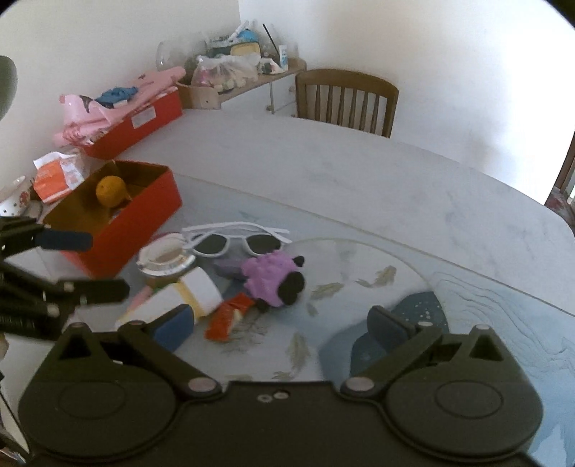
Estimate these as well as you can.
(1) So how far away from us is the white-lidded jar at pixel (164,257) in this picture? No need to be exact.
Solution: Around 28cm
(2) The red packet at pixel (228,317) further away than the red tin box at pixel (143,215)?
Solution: No
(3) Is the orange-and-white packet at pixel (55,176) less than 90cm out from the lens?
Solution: Yes
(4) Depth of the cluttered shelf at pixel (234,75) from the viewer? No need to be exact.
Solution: Around 74cm
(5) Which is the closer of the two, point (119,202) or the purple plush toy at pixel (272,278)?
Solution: The purple plush toy at pixel (272,278)
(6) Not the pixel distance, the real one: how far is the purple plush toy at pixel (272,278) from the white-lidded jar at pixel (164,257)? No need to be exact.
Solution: Around 13cm
